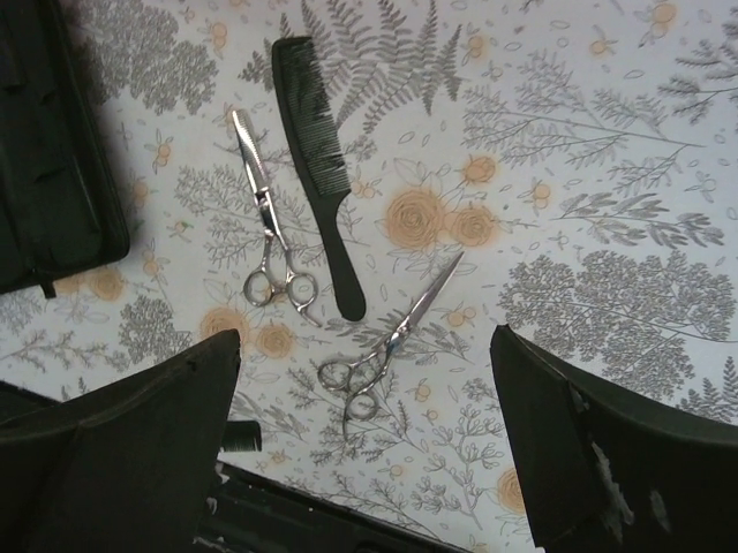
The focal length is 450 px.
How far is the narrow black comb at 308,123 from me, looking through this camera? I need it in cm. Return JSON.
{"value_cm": 32.3}
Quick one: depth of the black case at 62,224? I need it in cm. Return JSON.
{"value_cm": 34.3}
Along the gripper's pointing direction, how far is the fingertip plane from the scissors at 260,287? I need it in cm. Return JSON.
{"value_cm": 13.8}
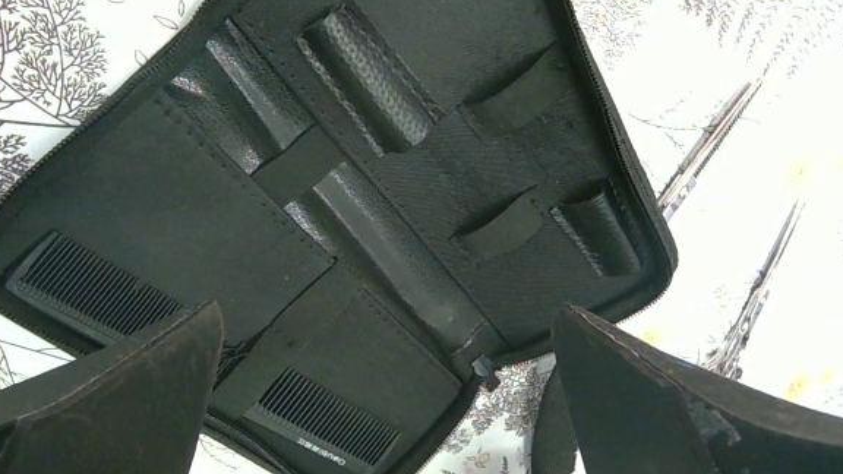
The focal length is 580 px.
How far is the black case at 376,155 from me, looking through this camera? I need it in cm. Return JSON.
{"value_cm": 21.3}
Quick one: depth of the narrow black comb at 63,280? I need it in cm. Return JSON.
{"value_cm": 19.0}
